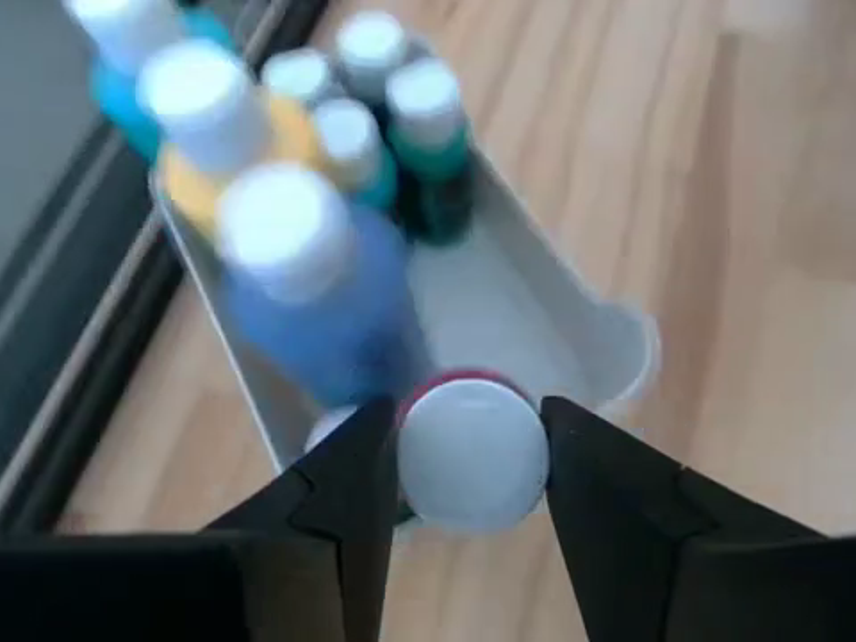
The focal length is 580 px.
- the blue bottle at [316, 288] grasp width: 1.8 in.
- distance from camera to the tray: 11.3 in.
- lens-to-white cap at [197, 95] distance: 5.6 in.
